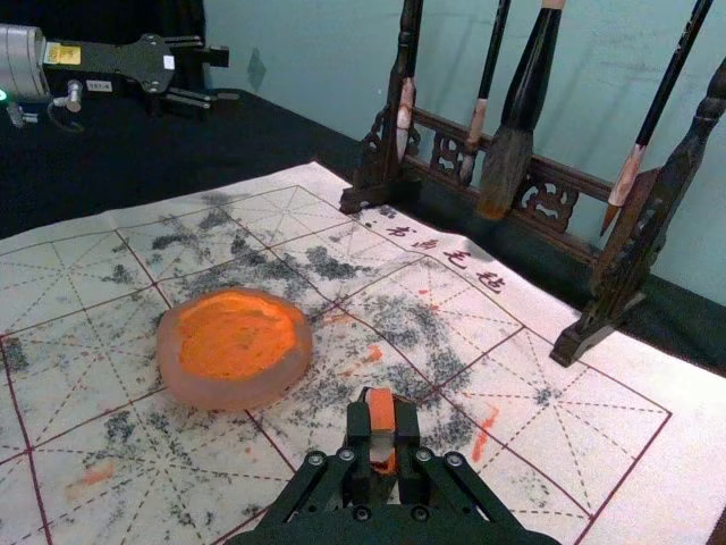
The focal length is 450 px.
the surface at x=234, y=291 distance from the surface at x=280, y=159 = 299 millimeters
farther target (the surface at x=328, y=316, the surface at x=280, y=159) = The surface at x=280, y=159
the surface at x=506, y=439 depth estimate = 246 millimeters
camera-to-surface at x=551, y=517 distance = 211 millimeters
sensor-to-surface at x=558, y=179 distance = 313 millimeters
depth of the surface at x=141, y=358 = 278 millimeters
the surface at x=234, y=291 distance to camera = 314 millimeters
